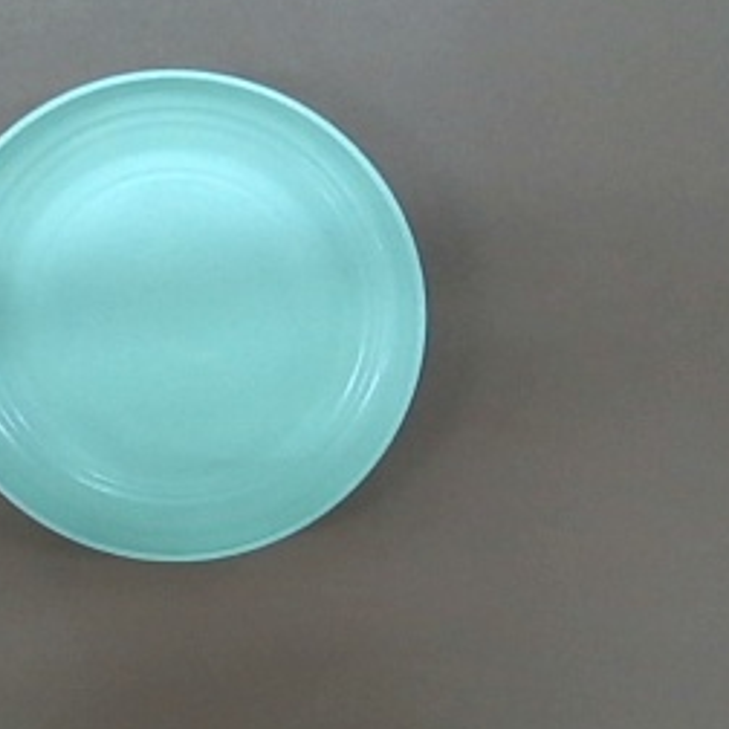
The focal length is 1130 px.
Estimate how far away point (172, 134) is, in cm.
43.8
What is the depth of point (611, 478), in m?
0.495
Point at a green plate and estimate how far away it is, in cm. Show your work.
Location: (180, 293)
Endpoints: (173, 70), (173, 559)
Span in pixels = 559 - 70 = 489 px
Actual span ~ 19.6 cm
Depth = focal length * actual span / span in pixels = 1130 * 19.6 / 489 = 45.3 cm
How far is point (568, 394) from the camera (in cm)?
48.2
